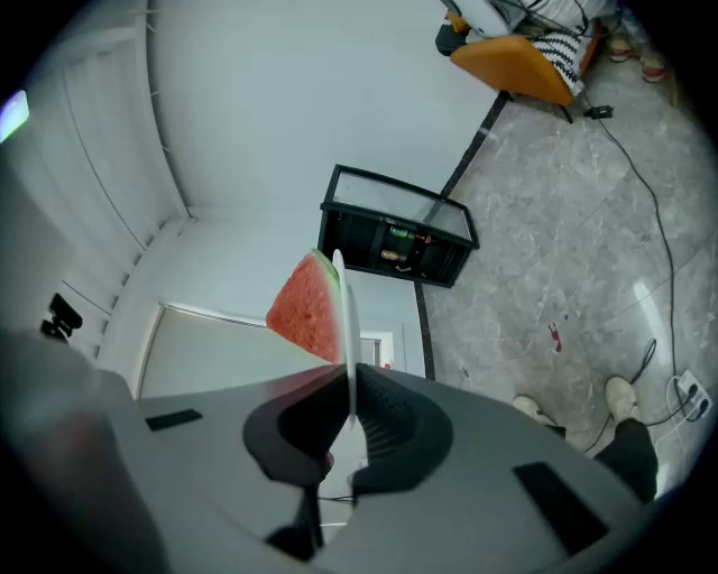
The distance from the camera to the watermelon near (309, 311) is 12 centimetres.
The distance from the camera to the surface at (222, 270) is 131 centimetres.
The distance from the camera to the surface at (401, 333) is 136 centimetres.
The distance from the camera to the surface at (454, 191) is 127 centimetres.
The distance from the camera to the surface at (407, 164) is 114 centimetres.
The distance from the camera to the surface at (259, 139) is 91 centimetres.
